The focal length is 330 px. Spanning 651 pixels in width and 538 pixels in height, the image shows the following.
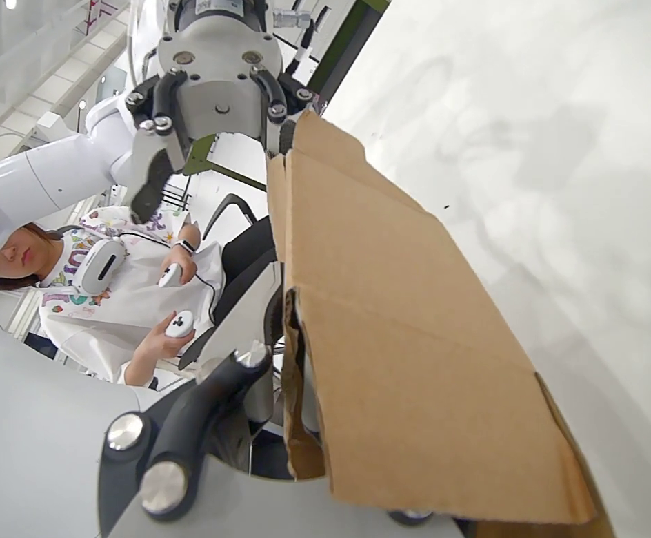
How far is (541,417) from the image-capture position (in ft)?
0.30

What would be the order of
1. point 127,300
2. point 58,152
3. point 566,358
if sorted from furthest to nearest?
point 127,300, point 58,152, point 566,358

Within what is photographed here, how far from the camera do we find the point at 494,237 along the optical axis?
0.23 metres

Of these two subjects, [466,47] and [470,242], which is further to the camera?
[466,47]

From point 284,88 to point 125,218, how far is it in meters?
0.89

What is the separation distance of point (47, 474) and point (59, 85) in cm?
657.1

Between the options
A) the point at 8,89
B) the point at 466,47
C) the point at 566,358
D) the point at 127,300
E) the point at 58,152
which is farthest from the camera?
the point at 8,89

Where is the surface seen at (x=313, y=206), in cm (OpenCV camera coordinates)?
(-0.4, -2.0, 10.7)

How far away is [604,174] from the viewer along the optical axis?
0.595 ft

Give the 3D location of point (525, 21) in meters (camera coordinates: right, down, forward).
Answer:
(0.158, -0.194, 0.246)

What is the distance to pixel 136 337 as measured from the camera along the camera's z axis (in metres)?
0.83

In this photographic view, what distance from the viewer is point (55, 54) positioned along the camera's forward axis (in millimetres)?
4697

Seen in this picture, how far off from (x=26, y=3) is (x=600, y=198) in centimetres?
687.5

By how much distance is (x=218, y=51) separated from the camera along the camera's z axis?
0.17m

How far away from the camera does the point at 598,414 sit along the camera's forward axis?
0.16m

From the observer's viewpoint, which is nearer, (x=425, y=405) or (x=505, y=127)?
(x=425, y=405)

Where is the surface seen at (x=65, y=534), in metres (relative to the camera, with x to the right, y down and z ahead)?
(-0.318, 0.328, 0.361)

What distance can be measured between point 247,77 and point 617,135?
20.8 centimetres

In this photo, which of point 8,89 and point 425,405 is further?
point 8,89

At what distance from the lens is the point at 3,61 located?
12.897 ft

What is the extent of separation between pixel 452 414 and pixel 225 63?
19.5 cm

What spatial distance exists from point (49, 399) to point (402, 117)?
532 mm

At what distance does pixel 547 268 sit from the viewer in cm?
19.8
